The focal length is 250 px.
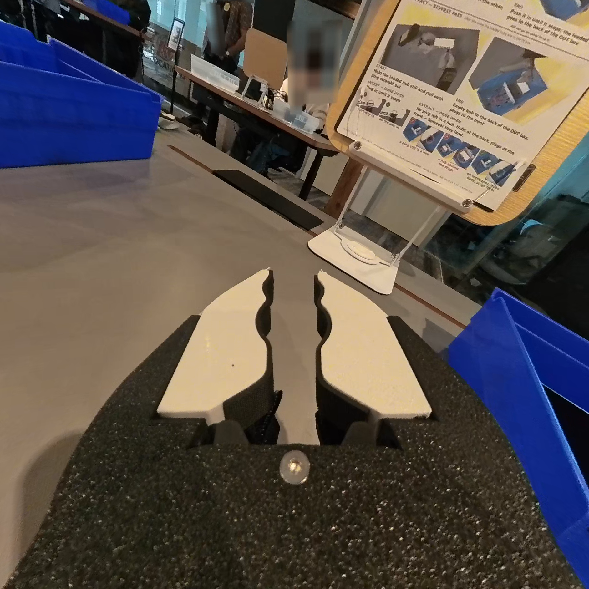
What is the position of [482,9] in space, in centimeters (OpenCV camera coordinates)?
(25.9, -39.3, 34.3)

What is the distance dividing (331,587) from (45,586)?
0.04m

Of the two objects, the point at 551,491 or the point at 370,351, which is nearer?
the point at 370,351

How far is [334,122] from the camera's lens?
0.42 meters

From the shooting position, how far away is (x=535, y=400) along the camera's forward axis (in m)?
0.16

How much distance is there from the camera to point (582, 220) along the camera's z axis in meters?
2.71

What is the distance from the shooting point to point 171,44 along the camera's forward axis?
9.593ft

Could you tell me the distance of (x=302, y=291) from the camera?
331 millimetres

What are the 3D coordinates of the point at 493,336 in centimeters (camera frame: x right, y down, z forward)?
(20.7, 4.3, 26.1)

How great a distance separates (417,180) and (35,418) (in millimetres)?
481

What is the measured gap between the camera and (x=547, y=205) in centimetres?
311.8

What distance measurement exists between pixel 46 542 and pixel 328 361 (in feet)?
0.21

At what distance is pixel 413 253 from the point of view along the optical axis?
10.838 feet

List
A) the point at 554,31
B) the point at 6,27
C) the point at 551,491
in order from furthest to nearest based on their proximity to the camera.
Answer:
the point at 6,27
the point at 554,31
the point at 551,491

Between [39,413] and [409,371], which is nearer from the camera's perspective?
[409,371]

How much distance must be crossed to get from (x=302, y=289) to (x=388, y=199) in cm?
374.8

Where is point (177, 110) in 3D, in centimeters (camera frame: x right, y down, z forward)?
(-193.1, -305.3, 415.4)

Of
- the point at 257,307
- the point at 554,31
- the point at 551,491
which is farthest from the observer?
the point at 554,31

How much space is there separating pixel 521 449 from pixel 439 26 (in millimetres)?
526

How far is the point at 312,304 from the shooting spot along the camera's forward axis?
1.046 feet

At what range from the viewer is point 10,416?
0.13 metres

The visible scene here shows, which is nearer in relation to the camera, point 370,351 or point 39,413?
point 370,351

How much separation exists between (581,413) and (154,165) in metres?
0.62
